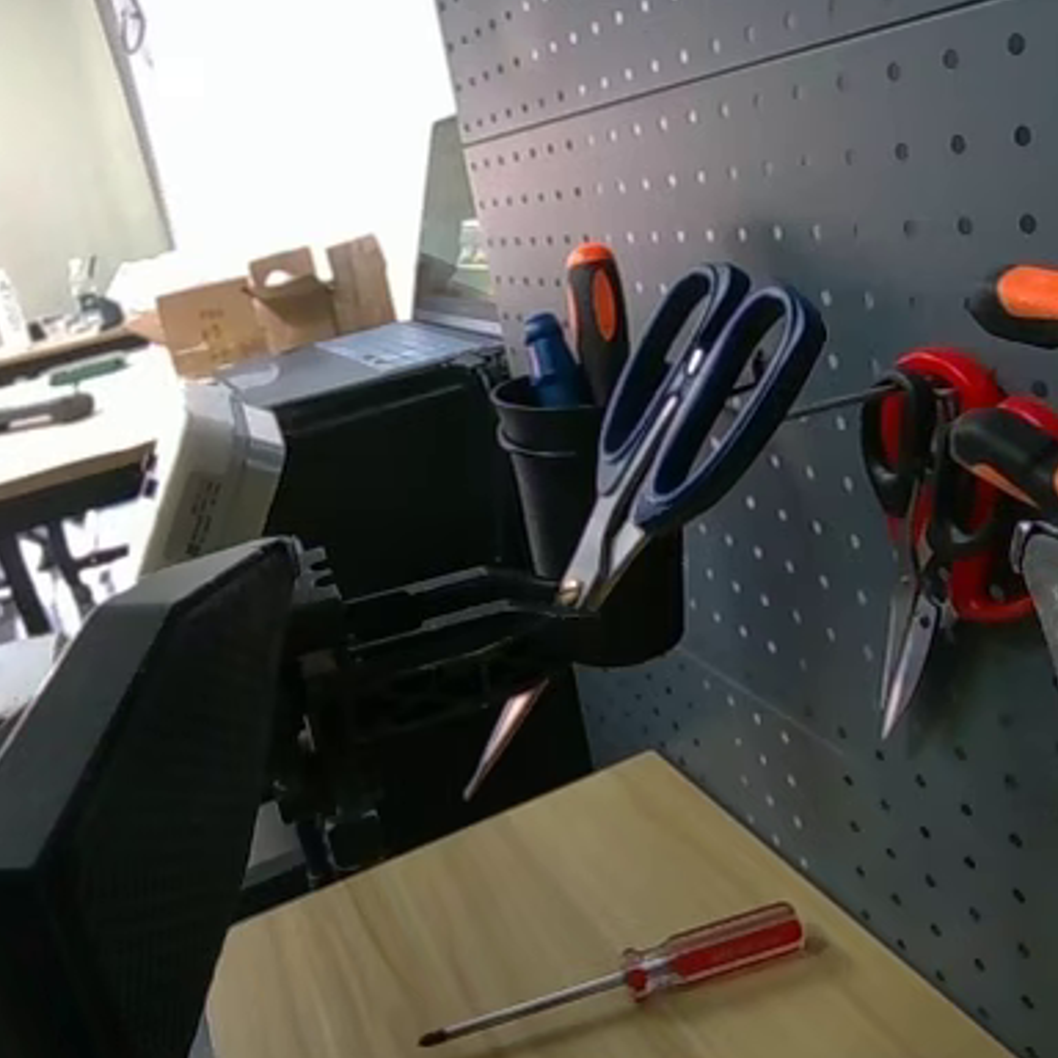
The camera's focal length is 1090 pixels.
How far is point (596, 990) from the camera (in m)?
0.488
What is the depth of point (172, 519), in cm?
23.8
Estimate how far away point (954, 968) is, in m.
0.438
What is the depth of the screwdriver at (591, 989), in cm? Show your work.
True span: about 17.9 cm
Edge pixels: (420, 1045), (800, 922)
Span in the image = sqrt((800 - 420)^2 + (1045 - 922)^2) = 399 px
Depth = focal length * true span / span in the image = 1090 * 17.9 / 399 = 48.9 cm
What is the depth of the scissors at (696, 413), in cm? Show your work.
True span: about 9.9 cm
Edge pixels: (598, 611), (758, 290)
Span in the image = sqrt((758 - 598)^2 + (611 - 290)^2) = 359 px
Depth = focal length * true span / span in the image = 1090 * 9.9 / 359 = 30.1 cm
